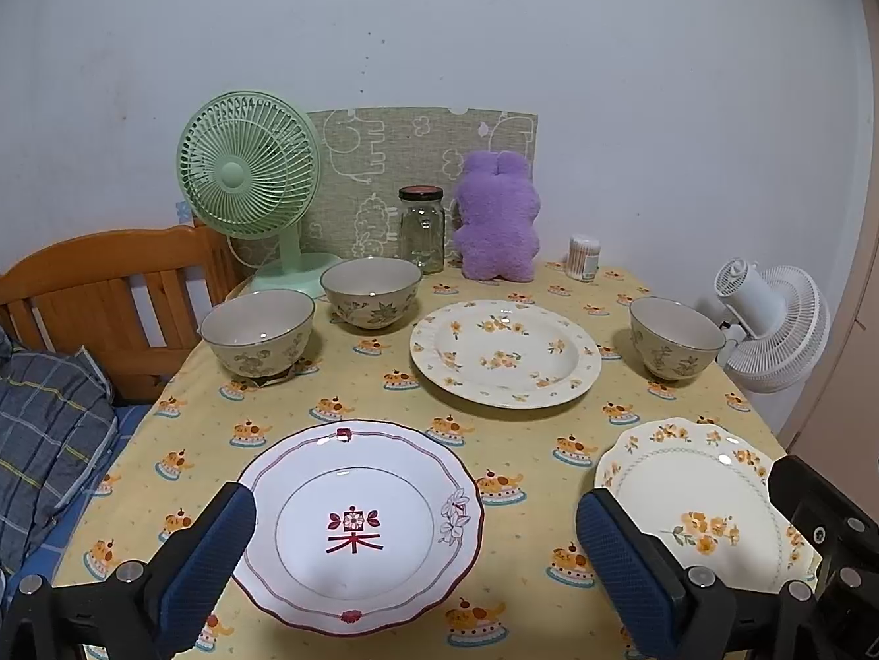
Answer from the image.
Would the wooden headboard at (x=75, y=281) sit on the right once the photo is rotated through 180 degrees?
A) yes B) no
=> A
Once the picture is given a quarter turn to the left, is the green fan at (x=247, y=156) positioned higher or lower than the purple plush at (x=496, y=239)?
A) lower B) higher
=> A
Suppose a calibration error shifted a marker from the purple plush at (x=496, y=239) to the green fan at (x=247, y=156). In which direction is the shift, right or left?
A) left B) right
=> A
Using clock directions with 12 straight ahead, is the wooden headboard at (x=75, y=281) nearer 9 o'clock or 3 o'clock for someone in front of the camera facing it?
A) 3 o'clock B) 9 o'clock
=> A
